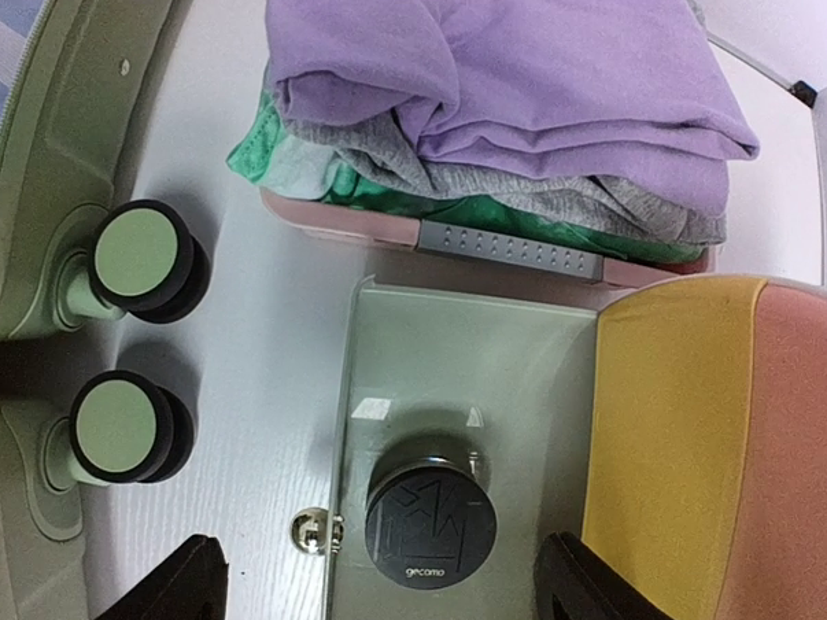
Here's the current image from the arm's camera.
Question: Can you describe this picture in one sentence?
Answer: A gripper looks down into a white area holding folded clothes in a pink container, a clear bin with a black-lidded jar, a yellow and coral object, and wheels on a grey-green object at the left.

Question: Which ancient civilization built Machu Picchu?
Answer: The Inca

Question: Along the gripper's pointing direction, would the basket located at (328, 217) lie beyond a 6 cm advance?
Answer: Yes

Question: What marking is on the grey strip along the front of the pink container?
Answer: Rows of small raised dots

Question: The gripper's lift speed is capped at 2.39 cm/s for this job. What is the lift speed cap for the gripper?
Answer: 2.39 cm/s

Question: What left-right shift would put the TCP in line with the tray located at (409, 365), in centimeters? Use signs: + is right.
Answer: 1.1

